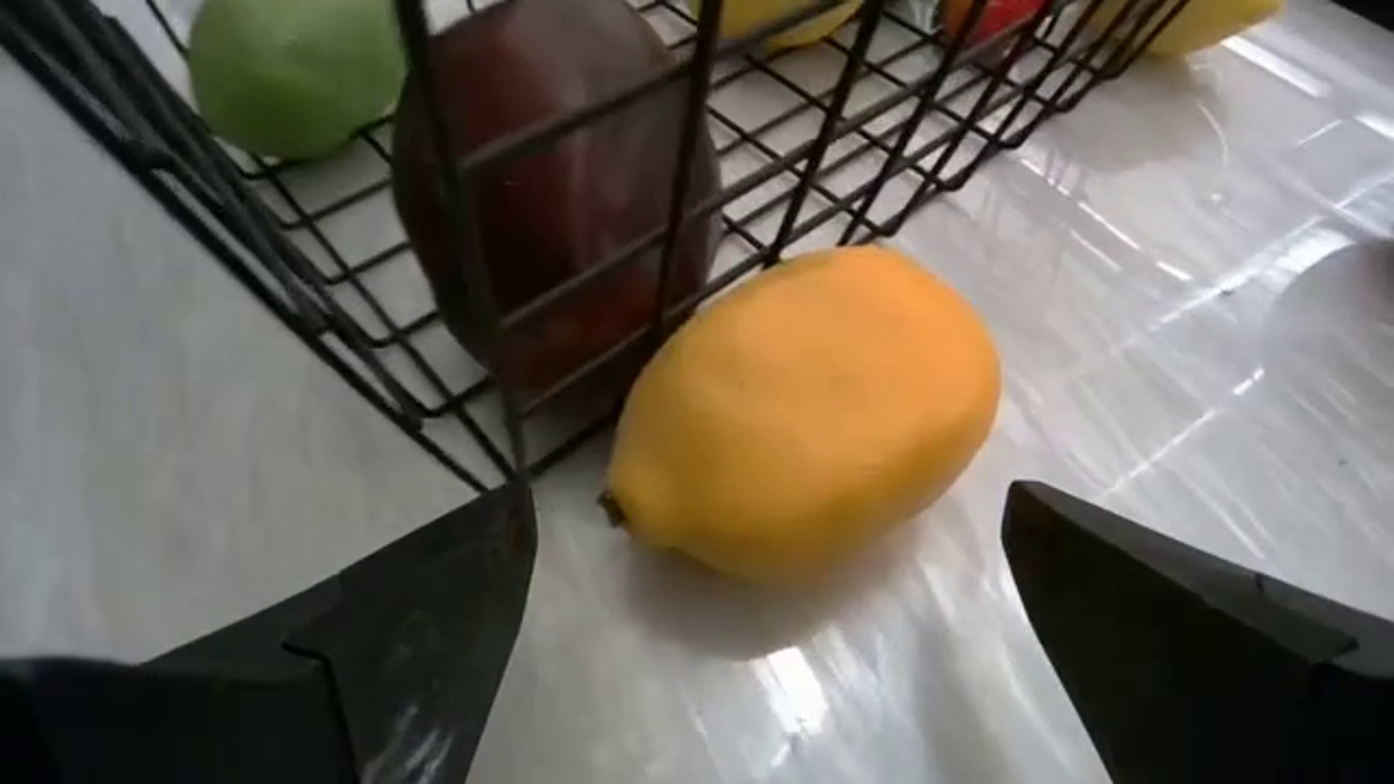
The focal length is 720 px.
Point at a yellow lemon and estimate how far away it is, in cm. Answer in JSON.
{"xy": [806, 414], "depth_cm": 11.3}
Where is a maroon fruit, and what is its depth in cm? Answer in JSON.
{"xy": [545, 197], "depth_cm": 11.5}
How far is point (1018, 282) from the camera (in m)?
0.197
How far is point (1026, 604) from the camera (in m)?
0.101
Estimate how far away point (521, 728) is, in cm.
13.0
